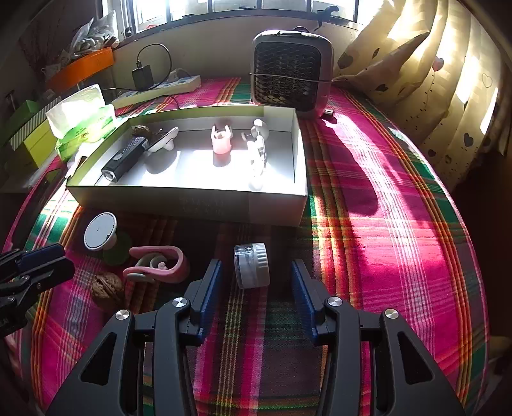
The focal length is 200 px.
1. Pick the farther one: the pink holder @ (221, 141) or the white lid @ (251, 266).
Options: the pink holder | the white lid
the pink holder
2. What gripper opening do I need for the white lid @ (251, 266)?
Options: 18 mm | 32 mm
18 mm
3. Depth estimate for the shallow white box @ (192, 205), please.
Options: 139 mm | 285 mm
139 mm
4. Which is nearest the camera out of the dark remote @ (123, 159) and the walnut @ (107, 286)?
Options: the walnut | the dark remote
the walnut
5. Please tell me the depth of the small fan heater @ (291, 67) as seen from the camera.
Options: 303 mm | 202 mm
202 mm
